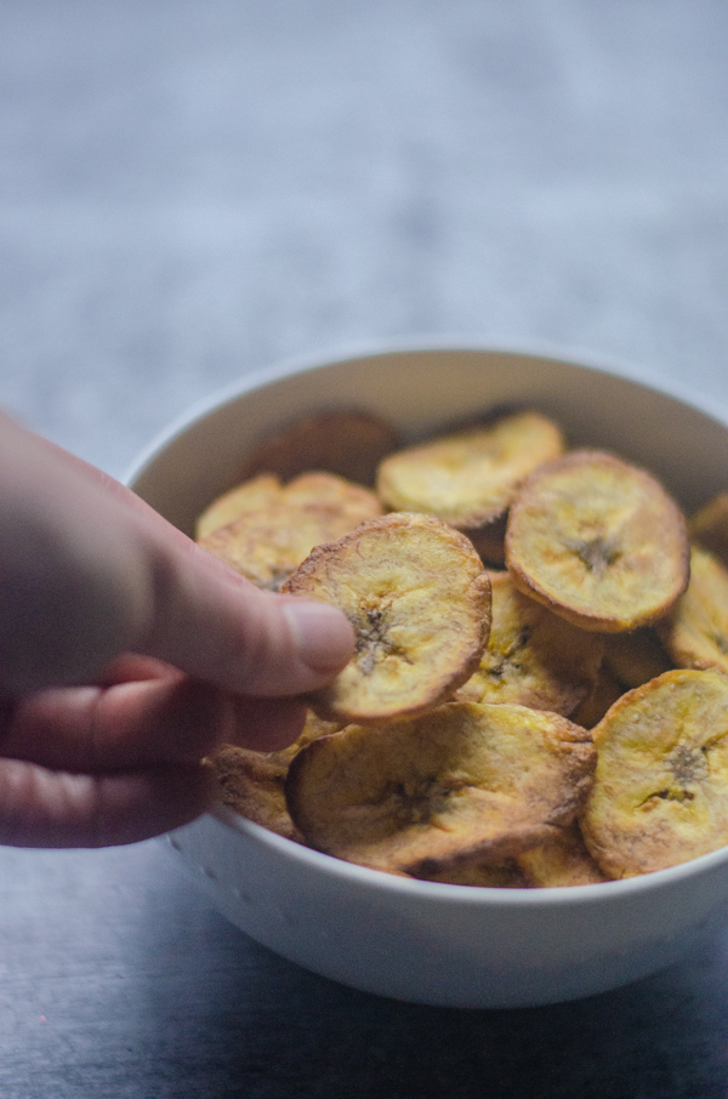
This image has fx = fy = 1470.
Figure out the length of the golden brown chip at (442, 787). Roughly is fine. 50 millimetres
